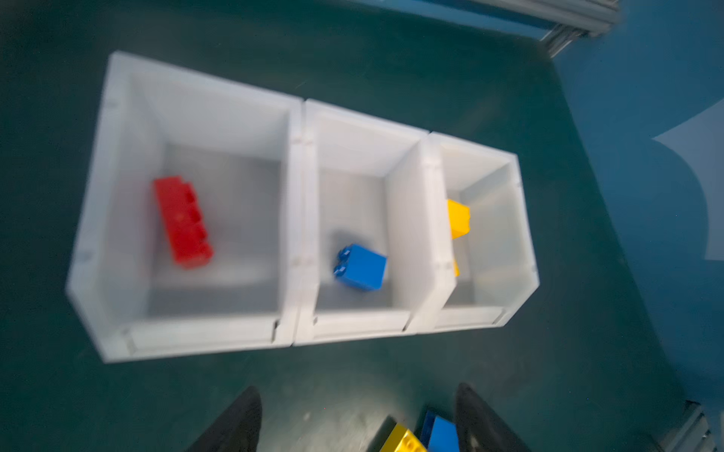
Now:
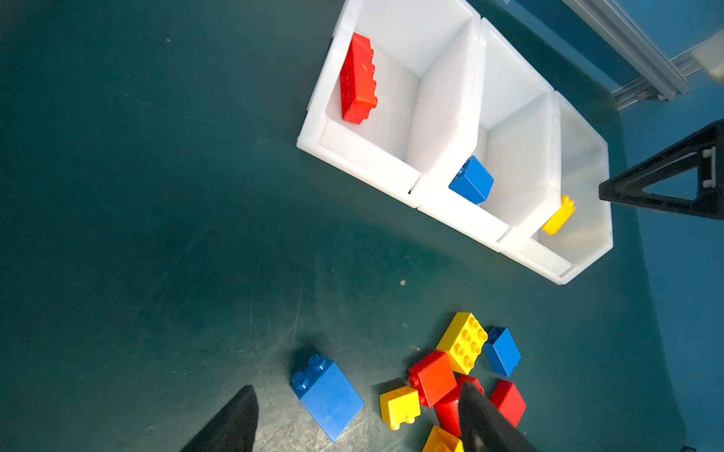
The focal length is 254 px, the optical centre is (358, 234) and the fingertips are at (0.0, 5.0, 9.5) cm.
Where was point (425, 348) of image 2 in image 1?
out of view
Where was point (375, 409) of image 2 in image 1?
out of view
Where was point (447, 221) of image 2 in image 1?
[334, 338]
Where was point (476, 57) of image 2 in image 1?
[303, 159]
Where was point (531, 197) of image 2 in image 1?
[424, 280]
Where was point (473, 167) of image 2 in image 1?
[356, 255]
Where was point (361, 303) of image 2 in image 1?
out of view
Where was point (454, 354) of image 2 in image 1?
out of view
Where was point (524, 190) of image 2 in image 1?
[418, 265]
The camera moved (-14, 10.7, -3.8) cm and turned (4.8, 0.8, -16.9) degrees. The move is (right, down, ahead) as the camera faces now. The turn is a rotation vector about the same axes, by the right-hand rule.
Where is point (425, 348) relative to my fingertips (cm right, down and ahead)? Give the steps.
In image 1: out of view, so can't triangulate
Estimated depth ≈ 24.8 cm
Right of the camera ≈ 6.5 cm
Down from the camera ≈ 10.4 cm
Offset = (right, down, depth) − fingertips = (6.5, 10.4, 24.8) − (0.0, 5.0, 9.5) = (6.5, 5.4, 15.3) cm
Is that point where the fingertips would close? no
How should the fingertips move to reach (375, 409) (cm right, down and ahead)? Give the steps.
In image 1: out of view, so can't triangulate
Estimated depth ≈ 21.6 cm
Right of the camera ≈ 1.4 cm
Down from the camera ≈ 14.0 cm
Offset = (right, down, depth) − fingertips = (1.4, 14.0, 21.6) − (0.0, 5.0, 9.5) = (1.4, 9.0, 12.1) cm
Is that point where the fingertips would close? no
